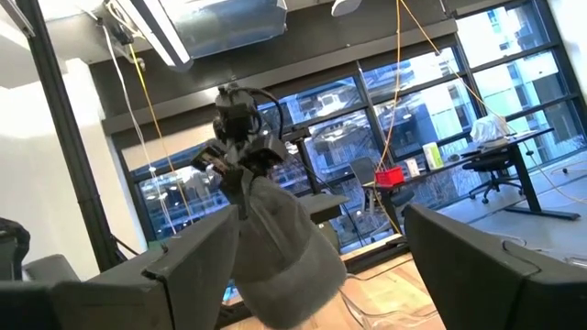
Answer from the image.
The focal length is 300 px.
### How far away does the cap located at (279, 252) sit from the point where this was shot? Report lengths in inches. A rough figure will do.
17 inches

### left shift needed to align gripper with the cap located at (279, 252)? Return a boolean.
True

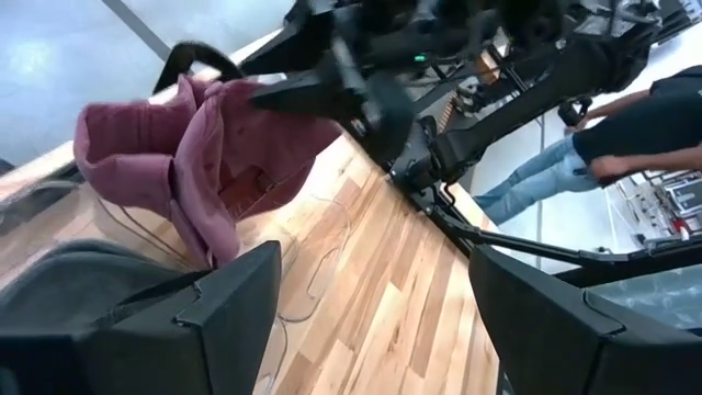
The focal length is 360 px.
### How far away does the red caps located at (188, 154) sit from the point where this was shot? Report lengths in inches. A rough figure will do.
11 inches

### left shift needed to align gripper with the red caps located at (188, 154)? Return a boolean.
True

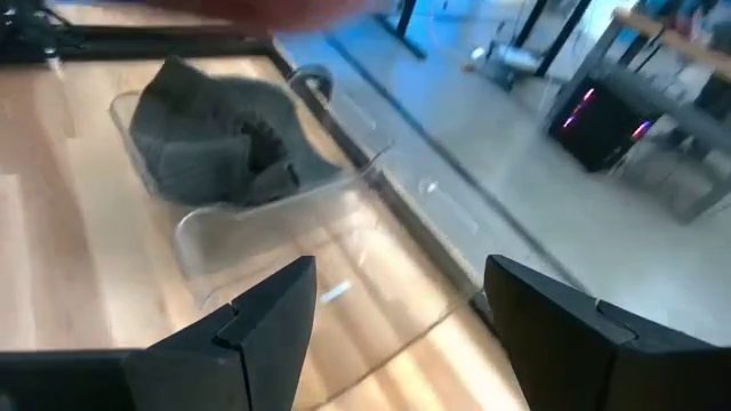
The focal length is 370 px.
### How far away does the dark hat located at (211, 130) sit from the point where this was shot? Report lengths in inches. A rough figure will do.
15 inches

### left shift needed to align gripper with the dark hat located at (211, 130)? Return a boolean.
True

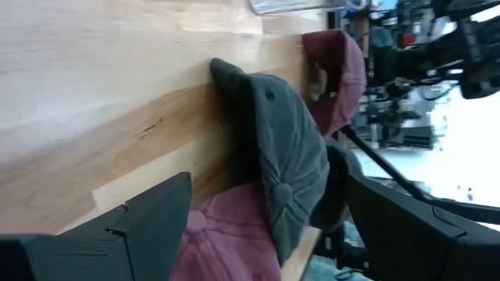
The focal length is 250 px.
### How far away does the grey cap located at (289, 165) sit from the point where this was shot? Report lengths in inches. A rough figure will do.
8 inches

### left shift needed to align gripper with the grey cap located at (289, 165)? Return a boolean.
False

